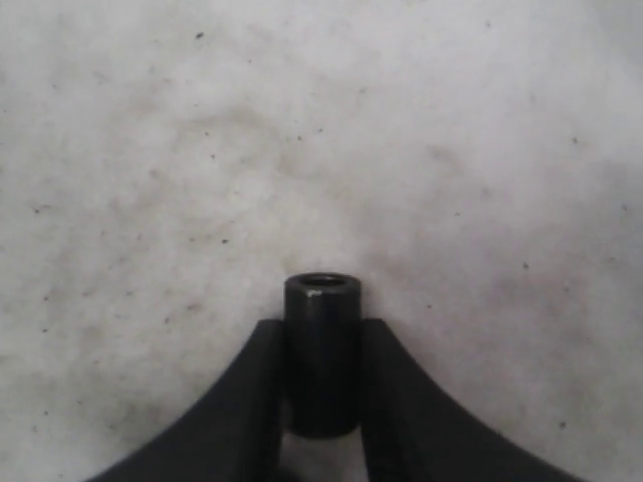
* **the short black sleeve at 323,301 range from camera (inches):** 4.0
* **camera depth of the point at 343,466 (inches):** 5.0
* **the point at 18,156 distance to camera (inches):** 4.7
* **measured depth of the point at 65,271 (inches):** 4.8
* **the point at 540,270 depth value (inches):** 4.7
